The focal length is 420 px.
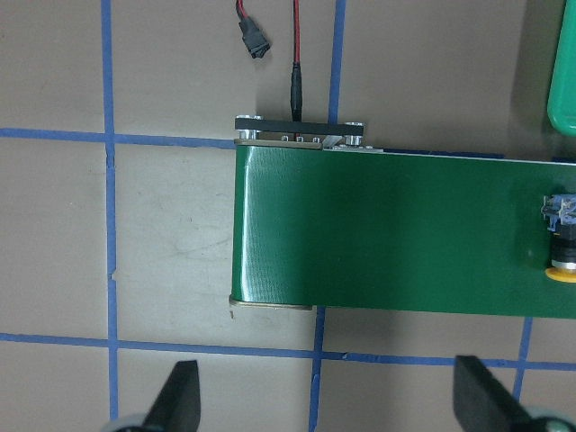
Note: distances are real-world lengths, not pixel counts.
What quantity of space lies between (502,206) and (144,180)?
0.367 m

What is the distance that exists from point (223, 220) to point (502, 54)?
13.57 inches

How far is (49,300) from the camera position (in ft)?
1.581

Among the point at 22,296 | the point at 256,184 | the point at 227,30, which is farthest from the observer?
the point at 22,296

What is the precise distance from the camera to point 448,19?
0.428 metres

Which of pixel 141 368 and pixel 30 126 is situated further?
pixel 141 368

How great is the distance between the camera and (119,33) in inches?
16.97

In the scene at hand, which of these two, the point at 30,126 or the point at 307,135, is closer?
the point at 307,135

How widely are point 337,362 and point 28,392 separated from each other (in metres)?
0.376

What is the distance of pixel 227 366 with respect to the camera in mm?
496

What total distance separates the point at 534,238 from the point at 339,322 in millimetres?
222

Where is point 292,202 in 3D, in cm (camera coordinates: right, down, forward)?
(0.1, -1.1, 38.8)

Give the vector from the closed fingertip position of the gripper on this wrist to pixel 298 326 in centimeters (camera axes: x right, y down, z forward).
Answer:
(-0.4, 7.1, 32.6)

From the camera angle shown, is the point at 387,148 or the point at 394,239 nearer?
the point at 394,239

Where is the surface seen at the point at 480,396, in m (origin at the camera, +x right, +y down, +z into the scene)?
(0.056, 0.054, 0.124)

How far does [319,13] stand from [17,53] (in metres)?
0.319

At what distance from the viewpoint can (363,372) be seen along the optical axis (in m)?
0.496

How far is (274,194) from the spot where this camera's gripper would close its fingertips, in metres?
0.241

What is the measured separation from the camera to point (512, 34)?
16.94 inches

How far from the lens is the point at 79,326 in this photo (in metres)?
0.488

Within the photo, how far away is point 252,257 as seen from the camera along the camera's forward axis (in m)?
0.395

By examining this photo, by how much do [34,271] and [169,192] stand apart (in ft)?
0.604

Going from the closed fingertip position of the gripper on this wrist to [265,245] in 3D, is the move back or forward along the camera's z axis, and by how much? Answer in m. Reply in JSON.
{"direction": "forward", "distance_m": 0.233}

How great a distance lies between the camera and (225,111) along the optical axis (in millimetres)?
444

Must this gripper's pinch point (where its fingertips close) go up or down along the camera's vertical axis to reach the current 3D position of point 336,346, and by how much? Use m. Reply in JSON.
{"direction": "down", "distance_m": 0.097}

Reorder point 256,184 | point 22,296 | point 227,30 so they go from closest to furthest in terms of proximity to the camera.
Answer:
1. point 256,184
2. point 227,30
3. point 22,296

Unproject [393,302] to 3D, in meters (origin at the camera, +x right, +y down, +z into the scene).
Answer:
(0.098, 0.085, 0.402)
